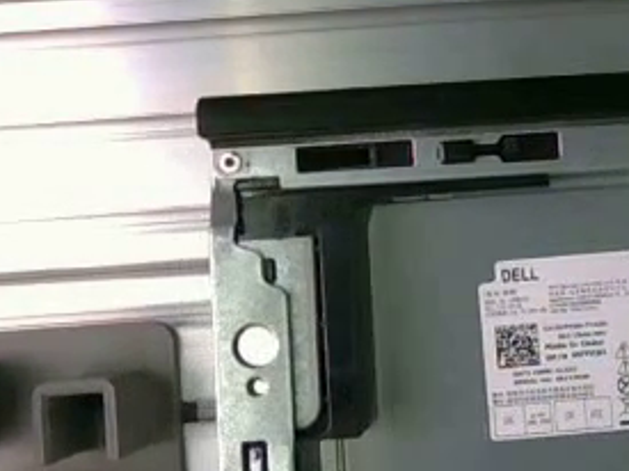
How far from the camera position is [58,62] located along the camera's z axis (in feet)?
1.325

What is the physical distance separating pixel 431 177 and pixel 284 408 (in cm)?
6.1

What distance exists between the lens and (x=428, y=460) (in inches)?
8.40

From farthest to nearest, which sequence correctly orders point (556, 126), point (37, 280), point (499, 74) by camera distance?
point (37, 280), point (499, 74), point (556, 126)

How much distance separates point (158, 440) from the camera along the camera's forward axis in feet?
1.254

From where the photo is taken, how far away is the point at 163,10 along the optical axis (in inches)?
15.67

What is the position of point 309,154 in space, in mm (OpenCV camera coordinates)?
(-1, -19, 212)

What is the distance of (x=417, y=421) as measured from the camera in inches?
8.43

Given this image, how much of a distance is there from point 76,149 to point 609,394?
0.266 m

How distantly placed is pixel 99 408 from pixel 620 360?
23.4 cm

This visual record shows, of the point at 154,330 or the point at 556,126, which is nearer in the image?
the point at 556,126

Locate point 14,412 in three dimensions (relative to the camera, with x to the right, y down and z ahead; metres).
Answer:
(-0.119, 0.072, 0.393)

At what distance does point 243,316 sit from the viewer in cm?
20.7

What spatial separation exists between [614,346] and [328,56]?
0.706 ft

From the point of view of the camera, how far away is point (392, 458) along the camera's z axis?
21.5cm

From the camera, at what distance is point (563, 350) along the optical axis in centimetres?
21.0

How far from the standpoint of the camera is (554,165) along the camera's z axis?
0.666 ft

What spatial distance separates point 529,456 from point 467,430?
0.016m

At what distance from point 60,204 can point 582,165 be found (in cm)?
25.8

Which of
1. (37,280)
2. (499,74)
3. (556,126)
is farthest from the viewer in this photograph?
(37,280)

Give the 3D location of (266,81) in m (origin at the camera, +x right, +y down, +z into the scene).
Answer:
(-0.019, -0.065, 0.389)

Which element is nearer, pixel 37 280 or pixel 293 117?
pixel 293 117
